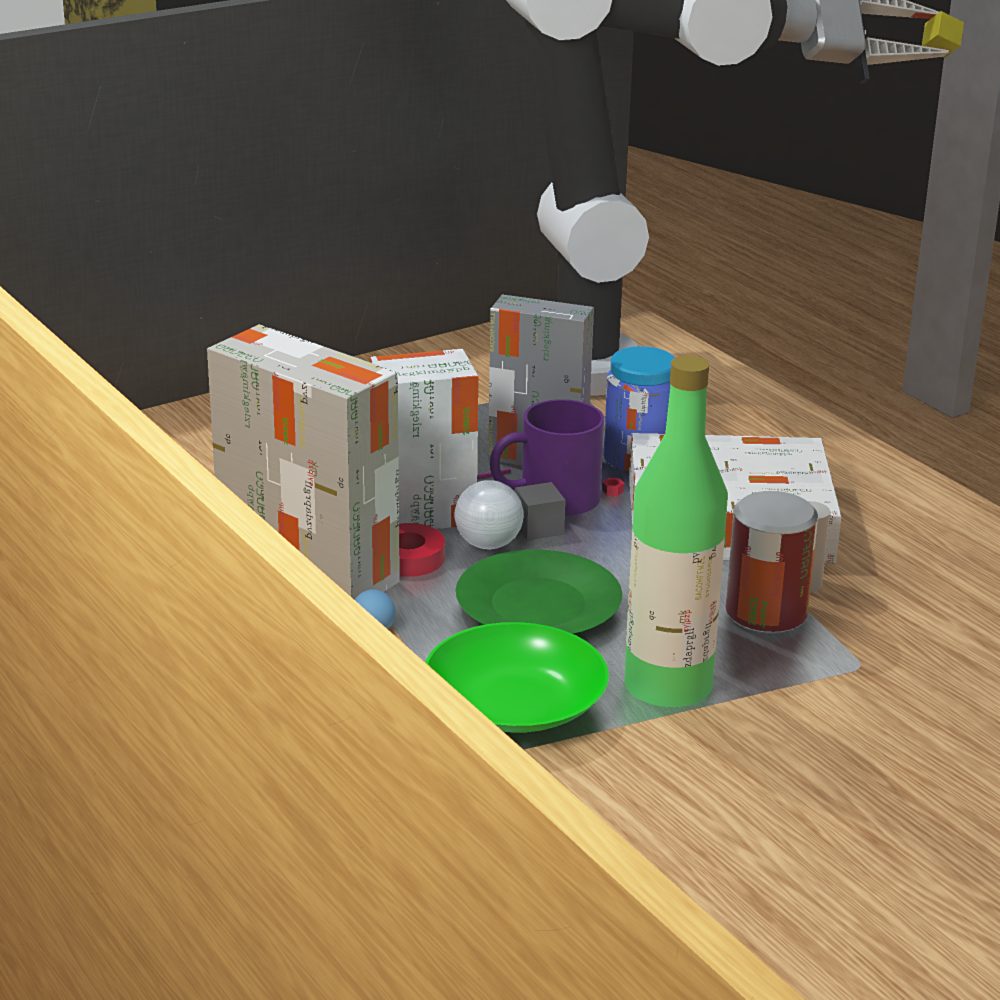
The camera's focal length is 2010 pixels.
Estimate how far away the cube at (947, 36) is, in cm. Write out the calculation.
Physical size ≈ 4.3 cm
Endpoints: (925, 26), (960, 42)
Size in pixels = √((960 - 925)² + (42 - 26)²) = 38 px
Distance = focal length × physical size / size in pixels = 2010 × 4.3 / 38 = 227.4 cm
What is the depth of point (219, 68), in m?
2.05
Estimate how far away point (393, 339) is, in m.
2.32
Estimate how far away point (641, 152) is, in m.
5.66
